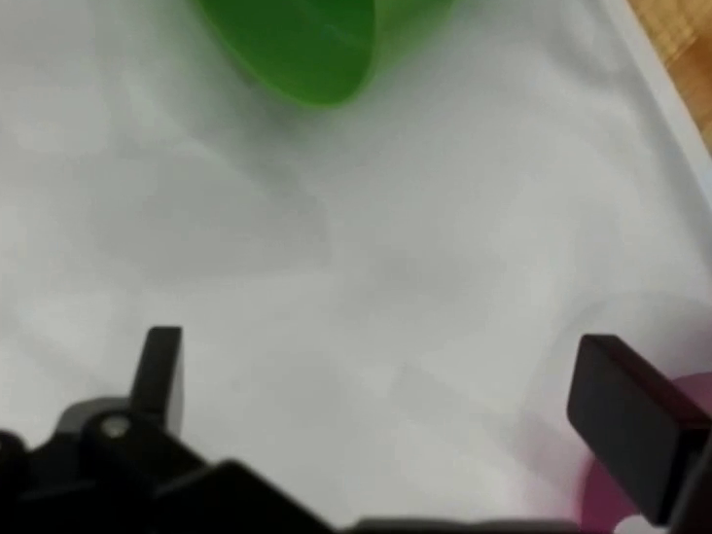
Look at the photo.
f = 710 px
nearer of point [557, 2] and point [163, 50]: point [163, 50]
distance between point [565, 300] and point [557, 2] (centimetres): 10.0
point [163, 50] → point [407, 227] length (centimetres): 9.6
